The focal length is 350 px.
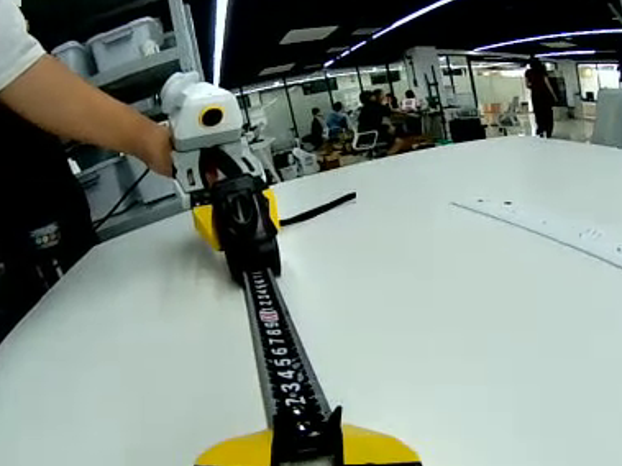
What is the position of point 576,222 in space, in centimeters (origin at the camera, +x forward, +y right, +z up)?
(25.5, 24.8, 1.7)

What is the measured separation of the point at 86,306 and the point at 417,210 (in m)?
0.39

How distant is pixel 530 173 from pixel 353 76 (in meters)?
5.95

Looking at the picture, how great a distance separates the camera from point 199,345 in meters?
0.21

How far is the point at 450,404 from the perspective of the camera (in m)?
0.12

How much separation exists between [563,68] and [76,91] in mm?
7074

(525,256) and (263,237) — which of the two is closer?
(525,256)

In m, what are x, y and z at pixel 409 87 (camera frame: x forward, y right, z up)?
(5.535, 1.701, 2.565)

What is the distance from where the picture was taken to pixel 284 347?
170 millimetres

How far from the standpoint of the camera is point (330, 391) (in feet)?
0.49

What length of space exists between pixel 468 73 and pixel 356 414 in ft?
21.41

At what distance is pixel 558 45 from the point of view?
4407mm

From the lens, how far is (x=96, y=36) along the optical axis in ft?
3.51

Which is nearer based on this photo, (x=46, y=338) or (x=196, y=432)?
(x=196, y=432)

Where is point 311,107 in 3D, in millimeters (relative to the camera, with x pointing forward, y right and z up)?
(5842, 1, 2216)

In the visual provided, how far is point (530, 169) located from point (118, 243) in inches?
29.09

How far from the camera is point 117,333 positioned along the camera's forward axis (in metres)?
0.25

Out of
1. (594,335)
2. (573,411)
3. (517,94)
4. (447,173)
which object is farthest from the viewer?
(517,94)

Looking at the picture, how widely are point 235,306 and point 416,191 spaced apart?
0.989 feet

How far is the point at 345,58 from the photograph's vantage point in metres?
5.67

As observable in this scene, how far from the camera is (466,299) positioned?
19.5 centimetres

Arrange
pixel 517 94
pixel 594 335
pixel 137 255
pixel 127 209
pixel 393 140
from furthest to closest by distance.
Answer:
1. pixel 517 94
2. pixel 393 140
3. pixel 127 209
4. pixel 137 255
5. pixel 594 335

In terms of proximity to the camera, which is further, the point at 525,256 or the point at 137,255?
the point at 137,255
